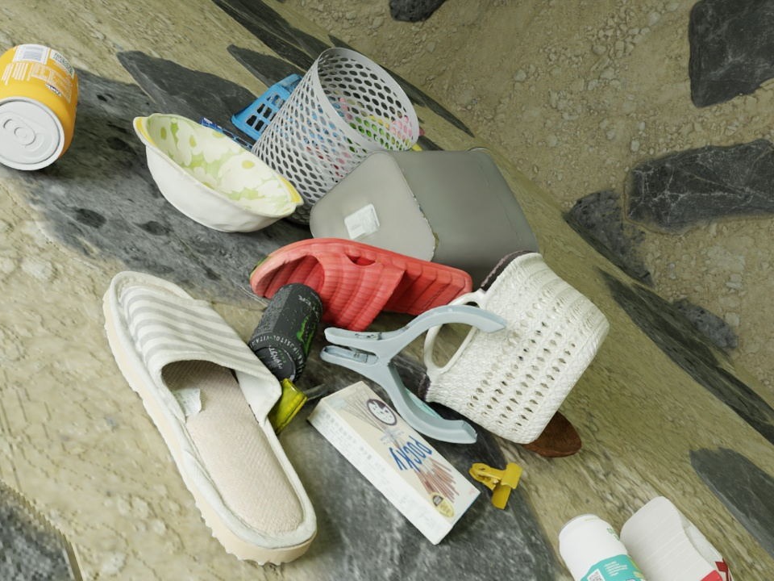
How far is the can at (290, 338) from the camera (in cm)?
66.9
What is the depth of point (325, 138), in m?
1.26
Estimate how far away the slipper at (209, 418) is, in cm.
53.7
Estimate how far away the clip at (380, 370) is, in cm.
67.1
